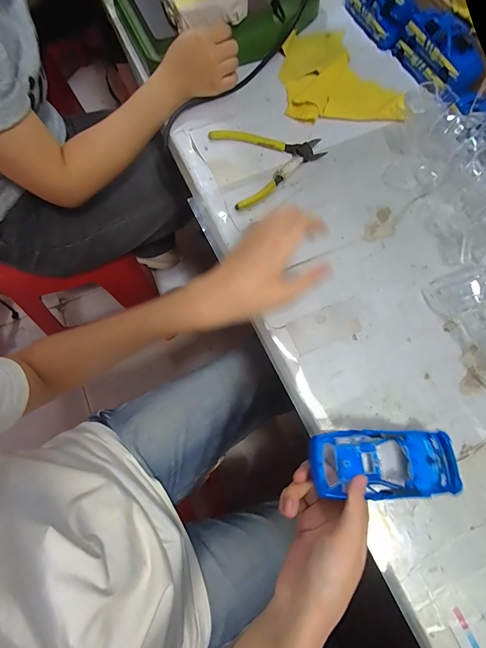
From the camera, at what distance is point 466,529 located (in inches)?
11.38

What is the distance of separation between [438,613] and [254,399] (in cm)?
32.3

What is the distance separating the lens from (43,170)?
1.264 feet

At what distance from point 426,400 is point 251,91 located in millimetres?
476

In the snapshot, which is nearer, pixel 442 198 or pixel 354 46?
pixel 442 198

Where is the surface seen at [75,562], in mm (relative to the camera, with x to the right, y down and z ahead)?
(-163, 231, 312)

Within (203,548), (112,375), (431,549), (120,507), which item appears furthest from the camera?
(112,375)

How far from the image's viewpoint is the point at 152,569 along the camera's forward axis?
0.37m

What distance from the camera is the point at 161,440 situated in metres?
0.48

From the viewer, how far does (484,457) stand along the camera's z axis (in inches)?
12.20

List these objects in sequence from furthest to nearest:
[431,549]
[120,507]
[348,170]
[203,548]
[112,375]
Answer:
[112,375]
[203,548]
[348,170]
[120,507]
[431,549]

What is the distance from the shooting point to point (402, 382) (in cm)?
33.2

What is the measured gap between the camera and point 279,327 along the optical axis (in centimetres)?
35.3

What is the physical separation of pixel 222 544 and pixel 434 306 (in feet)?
1.50

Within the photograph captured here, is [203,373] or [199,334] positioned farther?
[199,334]

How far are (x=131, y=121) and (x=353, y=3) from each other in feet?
1.45

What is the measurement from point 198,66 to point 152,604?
65.0cm

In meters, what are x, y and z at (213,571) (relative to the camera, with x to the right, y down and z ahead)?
(-0.042, 0.360, 0.467)

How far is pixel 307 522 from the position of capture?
0.899ft

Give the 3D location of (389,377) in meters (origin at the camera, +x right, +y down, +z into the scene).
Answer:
(0.152, 0.055, 0.334)

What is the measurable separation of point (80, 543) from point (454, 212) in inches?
22.28

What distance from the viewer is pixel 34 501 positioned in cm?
35.9

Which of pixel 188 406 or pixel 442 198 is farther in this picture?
pixel 188 406
